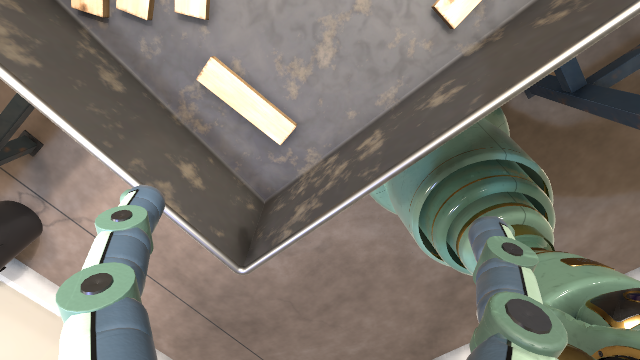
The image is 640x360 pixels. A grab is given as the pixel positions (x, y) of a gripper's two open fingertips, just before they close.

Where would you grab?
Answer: [[238, 116], [261, 86]]

